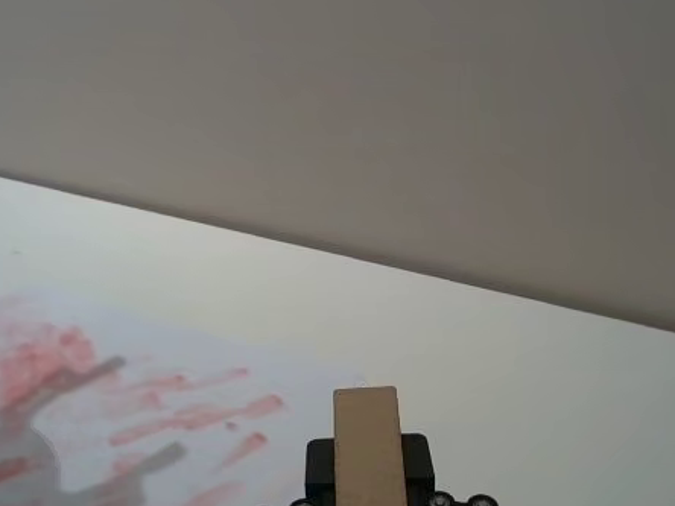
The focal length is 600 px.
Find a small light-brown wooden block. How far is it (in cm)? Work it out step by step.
Location: (371, 490)
Endpoints: (337, 484), (403, 480)
Size in the image = sqrt((403 - 337)**2 + (484 - 480)**2) = 66 px
True size ~ 1.6 cm
Distance = focal length * true size / size in the image = 600 * 1.6 / 66 = 14.5 cm
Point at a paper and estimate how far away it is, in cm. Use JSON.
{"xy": [70, 467], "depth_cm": 32.1}
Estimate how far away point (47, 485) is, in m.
0.312
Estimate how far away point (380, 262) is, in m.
0.493
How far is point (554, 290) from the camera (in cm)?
42.3
